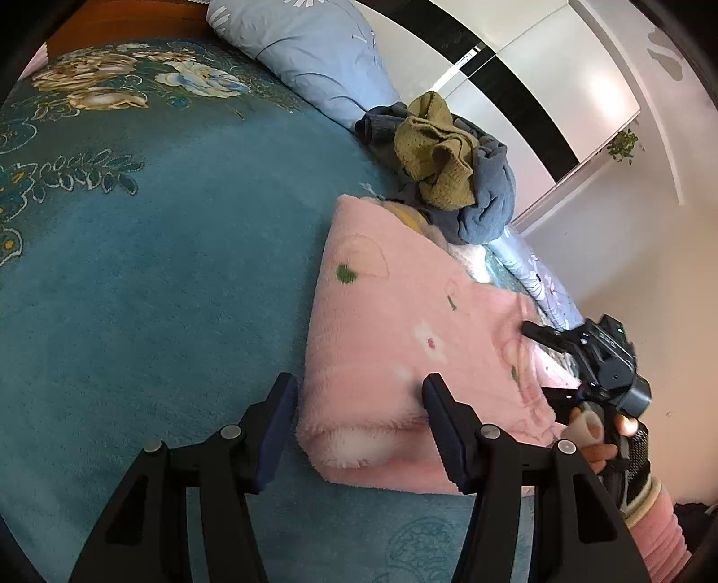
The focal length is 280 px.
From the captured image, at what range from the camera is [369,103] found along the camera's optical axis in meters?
0.531

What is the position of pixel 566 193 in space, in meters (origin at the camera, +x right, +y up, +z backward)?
(2.746, 1.508, -2.616)

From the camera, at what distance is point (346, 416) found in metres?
0.099

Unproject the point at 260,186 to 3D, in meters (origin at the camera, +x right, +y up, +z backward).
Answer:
(-0.087, 0.109, -0.220)

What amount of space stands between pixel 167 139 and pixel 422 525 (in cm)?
36.7

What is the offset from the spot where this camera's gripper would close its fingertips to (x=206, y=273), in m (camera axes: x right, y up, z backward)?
(-0.086, 0.055, -0.010)

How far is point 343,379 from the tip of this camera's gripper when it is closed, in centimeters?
2.1

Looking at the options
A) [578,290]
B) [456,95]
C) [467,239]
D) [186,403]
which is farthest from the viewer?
[578,290]

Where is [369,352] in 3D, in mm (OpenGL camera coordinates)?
(5, -20, -123)

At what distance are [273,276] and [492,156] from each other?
345 millimetres

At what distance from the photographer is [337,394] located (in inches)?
4.15

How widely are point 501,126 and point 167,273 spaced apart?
199.3cm

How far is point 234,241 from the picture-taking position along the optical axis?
0.167 m

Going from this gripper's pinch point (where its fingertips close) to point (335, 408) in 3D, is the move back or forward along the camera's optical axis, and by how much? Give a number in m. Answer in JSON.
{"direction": "back", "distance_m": 0.030}

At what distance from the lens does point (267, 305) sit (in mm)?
158

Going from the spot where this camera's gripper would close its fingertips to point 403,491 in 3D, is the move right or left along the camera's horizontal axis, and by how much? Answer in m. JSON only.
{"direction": "right", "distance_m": 0.028}

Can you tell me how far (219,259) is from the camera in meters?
0.152

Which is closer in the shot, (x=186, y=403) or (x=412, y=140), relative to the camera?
(x=186, y=403)

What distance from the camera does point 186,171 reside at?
0.168 m

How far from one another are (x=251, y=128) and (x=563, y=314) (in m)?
1.166

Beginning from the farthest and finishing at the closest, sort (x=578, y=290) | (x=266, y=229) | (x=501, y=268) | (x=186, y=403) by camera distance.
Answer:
(x=578, y=290) > (x=501, y=268) > (x=266, y=229) > (x=186, y=403)

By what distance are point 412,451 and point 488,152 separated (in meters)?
0.417

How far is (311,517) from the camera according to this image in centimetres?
10.2

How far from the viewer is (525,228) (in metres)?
3.107

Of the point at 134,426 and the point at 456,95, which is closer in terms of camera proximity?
the point at 134,426

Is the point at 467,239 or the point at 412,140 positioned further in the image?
the point at 467,239

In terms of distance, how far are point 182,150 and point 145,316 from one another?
6.76 inches
